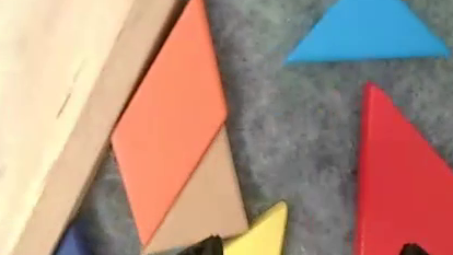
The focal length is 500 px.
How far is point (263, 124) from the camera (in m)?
0.16
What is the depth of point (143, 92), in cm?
14.3
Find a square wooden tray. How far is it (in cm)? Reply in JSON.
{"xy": [83, 145], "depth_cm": 14.5}
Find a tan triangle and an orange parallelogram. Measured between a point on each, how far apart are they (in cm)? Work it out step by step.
Tan triangle: pixel (202, 203), depth ≈ 15.3 cm
Orange parallelogram: pixel (171, 126), depth ≈ 14.6 cm
Gap in the image plane ≈ 2.5 cm
Depth gap = 15.3 - 14.6 = 0.7 cm
Total distance = sqrt(gap in the image plane^2 + depth gap^2) = sqrt(2.5^2 + 0.7^2) = 2.6 cm
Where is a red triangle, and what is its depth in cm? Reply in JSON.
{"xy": [405, 209], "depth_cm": 15.4}
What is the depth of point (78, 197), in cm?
14.9
